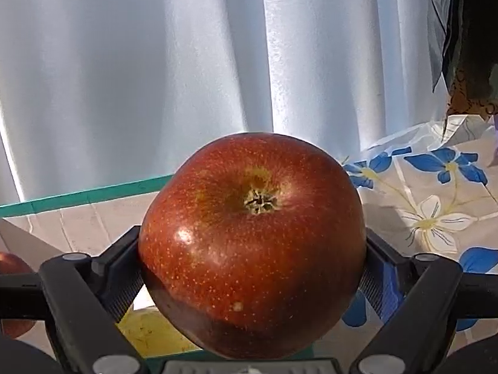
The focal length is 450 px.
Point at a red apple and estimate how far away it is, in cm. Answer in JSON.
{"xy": [251, 242], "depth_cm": 9.7}
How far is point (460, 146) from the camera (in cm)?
55.7
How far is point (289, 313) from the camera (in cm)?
9.5
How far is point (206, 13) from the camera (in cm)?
50.5
